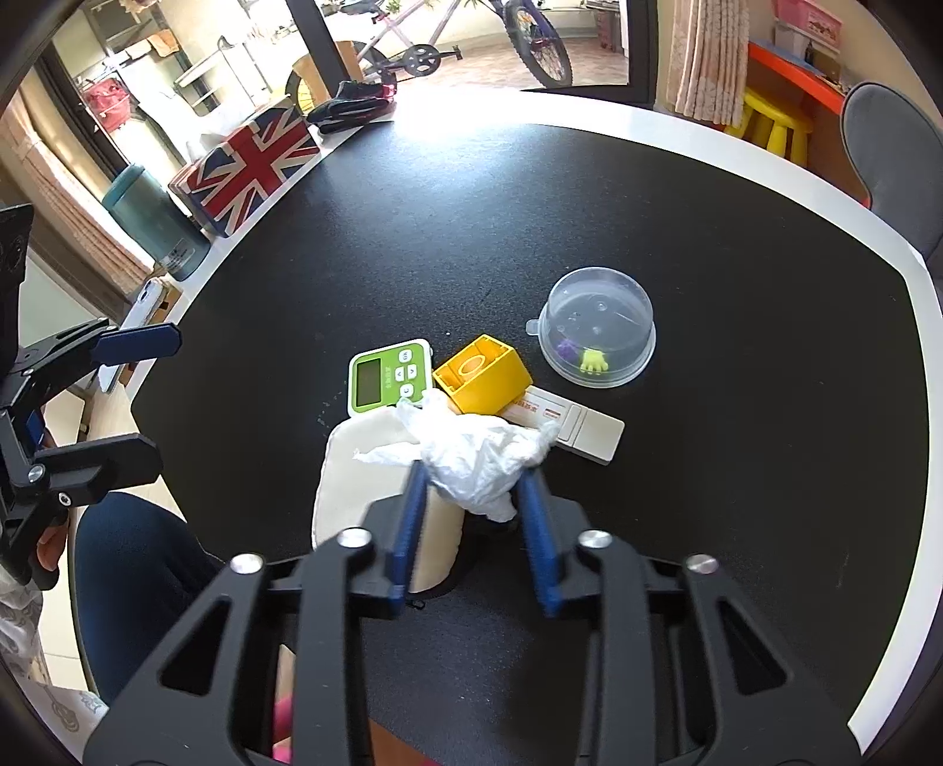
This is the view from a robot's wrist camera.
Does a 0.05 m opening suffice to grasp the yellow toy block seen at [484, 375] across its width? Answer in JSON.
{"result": true}
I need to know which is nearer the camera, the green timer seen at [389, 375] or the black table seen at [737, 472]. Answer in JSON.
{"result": "black table"}
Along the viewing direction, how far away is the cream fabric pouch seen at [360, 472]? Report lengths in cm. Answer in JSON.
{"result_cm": 15.2}
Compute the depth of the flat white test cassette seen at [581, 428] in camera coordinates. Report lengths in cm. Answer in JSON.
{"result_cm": 14.9}
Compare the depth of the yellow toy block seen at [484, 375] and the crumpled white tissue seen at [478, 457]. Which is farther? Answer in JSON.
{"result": "yellow toy block"}
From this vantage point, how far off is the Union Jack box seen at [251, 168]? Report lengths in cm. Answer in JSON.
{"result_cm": 30.2}
